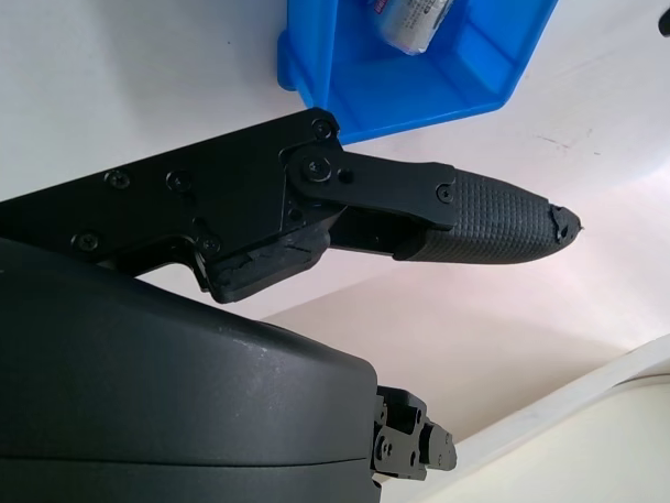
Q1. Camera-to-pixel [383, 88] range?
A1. about 30.6 centimeters

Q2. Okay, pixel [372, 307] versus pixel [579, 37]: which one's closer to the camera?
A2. pixel [579, 37]

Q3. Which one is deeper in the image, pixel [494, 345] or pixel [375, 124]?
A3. pixel [494, 345]

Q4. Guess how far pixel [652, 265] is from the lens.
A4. about 97.1 centimeters

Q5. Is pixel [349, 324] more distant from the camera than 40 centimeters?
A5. yes

